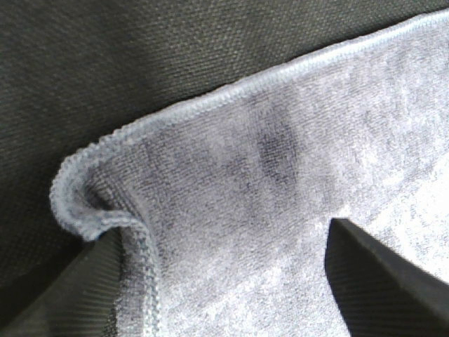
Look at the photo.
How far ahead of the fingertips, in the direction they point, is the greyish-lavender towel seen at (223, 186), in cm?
1.6

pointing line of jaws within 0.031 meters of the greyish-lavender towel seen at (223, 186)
Yes

